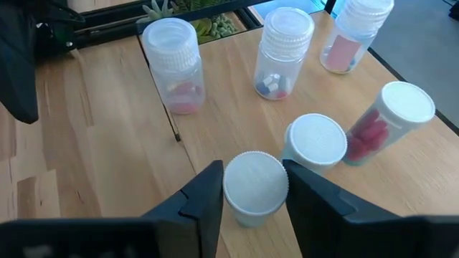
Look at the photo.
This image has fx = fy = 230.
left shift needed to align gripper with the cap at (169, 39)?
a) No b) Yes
b
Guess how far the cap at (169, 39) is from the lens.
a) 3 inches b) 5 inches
b
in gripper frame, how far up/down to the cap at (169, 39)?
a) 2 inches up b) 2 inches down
a
